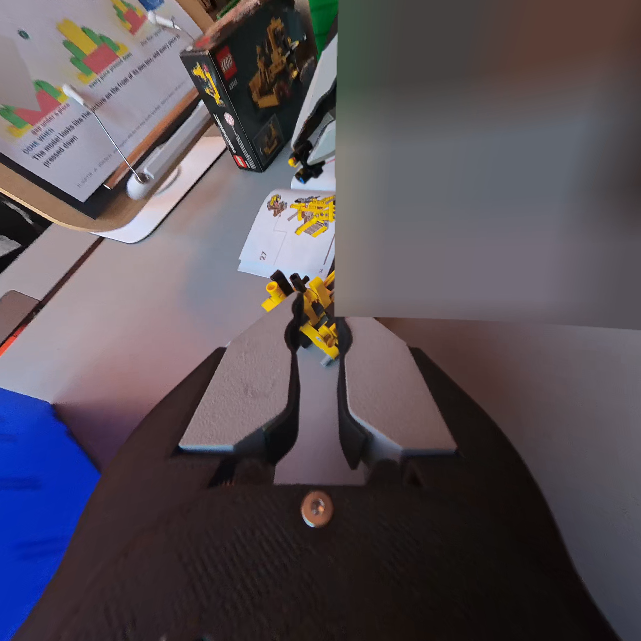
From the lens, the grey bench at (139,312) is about 28.5 centimeters away.
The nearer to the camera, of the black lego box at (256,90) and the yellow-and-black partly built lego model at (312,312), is the yellow-and-black partly built lego model.
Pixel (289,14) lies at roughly 29.8 centimeters from the camera.
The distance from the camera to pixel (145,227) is 35.9 centimeters.
